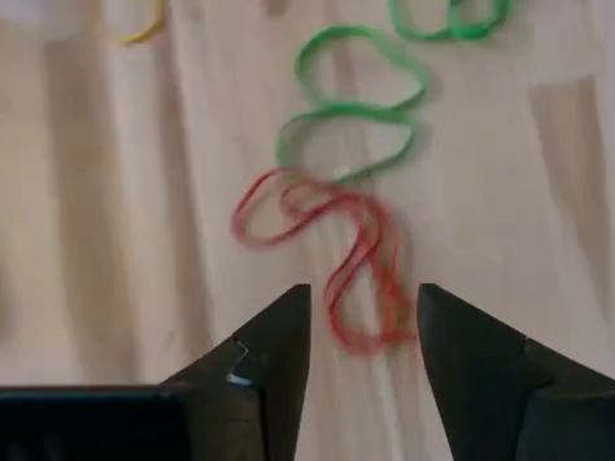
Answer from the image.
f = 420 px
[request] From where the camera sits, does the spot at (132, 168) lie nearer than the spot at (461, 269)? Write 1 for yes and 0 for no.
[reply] 0
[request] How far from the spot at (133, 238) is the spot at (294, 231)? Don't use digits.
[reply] nine centimetres
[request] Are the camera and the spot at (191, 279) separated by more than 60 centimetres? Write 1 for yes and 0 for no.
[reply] 0
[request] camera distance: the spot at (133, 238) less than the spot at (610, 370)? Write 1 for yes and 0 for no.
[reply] 0
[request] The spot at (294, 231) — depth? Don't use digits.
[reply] twenty-two centimetres
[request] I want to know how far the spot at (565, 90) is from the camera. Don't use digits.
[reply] twenty centimetres
